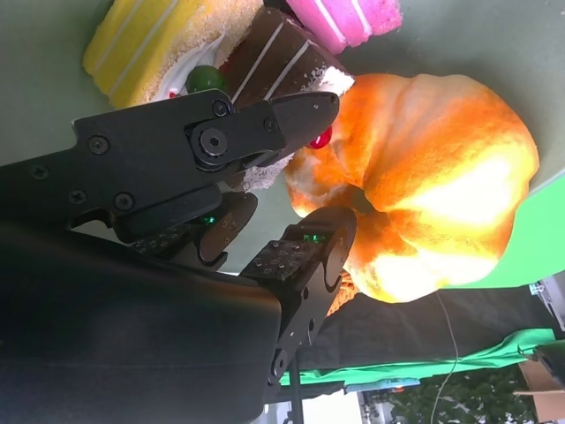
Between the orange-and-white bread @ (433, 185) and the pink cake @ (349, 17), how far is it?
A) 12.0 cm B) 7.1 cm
B
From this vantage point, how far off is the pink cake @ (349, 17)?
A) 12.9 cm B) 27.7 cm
A
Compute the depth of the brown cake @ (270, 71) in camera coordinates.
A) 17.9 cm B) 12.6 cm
B
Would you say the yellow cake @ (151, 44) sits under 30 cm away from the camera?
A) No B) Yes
B
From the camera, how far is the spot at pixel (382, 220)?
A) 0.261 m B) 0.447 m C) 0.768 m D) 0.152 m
D
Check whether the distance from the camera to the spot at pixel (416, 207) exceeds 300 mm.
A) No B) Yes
A
